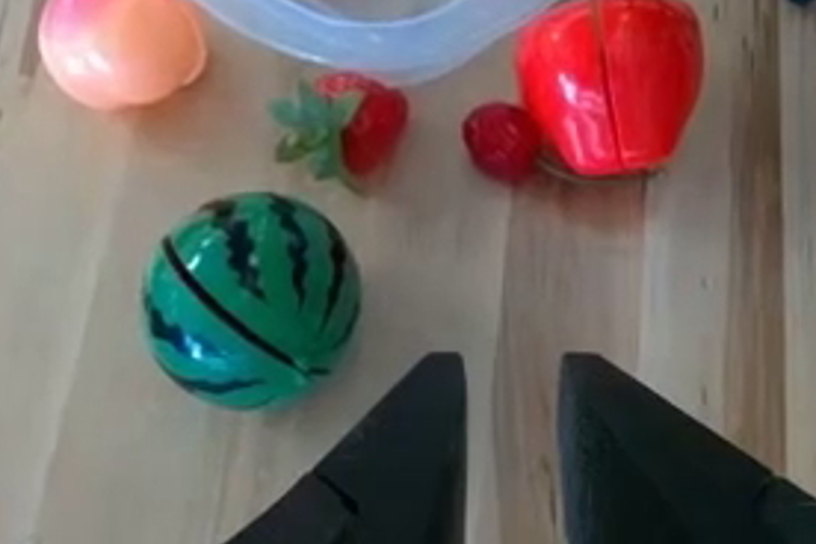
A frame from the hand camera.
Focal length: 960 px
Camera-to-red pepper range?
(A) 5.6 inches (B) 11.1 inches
B
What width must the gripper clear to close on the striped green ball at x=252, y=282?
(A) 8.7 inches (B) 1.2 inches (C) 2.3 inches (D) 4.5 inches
C
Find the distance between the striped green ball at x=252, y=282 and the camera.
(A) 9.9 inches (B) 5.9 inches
A
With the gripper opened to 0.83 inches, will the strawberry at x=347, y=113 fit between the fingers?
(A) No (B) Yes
A
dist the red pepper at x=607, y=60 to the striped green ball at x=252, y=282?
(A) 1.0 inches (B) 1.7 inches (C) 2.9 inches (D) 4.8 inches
D
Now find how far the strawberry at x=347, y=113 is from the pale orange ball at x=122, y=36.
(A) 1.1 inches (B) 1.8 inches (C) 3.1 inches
C
